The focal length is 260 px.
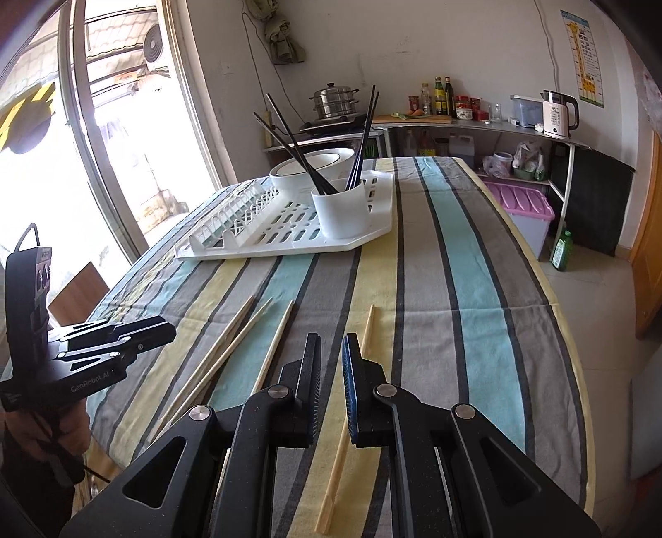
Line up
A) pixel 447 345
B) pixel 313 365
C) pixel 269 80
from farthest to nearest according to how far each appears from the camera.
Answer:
1. pixel 269 80
2. pixel 447 345
3. pixel 313 365

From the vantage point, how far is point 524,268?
22.0 centimetres

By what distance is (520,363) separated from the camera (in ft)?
0.492

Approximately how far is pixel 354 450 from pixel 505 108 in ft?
5.721

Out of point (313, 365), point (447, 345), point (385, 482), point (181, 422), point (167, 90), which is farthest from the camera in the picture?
point (167, 90)

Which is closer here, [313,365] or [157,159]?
[313,365]

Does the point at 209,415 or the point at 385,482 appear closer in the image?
the point at 209,415

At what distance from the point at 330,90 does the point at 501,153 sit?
1.073m

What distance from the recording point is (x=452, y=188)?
0.400 meters

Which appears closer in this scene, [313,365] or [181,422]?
[181,422]

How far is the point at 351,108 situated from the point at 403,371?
1474 millimetres

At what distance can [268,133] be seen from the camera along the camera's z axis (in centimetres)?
132.6

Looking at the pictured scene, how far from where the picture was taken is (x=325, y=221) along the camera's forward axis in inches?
12.26

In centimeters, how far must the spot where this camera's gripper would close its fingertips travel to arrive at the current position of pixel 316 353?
2.6

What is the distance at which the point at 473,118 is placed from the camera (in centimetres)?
105.8

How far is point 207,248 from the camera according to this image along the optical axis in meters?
0.387

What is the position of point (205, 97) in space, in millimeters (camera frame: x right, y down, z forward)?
(-640, -934, 962)

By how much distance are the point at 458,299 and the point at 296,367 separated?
7.11 inches

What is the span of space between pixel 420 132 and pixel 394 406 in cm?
158.6

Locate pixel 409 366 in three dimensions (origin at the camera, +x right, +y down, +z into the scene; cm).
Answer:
(6.1, 6.7, 18.0)

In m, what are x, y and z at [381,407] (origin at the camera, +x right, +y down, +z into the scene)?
(0.017, 0.042, 0.073)

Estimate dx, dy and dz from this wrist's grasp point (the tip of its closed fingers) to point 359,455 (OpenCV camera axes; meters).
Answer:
(0.019, 0.078, 0.006)

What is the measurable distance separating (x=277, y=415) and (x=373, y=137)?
130.1 cm

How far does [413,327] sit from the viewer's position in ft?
0.677

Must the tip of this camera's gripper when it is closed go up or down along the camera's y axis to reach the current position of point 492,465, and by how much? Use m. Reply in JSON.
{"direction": "down", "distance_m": 0.017}

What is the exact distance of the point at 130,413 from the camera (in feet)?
0.575

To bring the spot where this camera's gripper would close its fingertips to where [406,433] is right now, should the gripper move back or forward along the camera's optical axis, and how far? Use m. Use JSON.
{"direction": "back", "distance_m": 0.071}
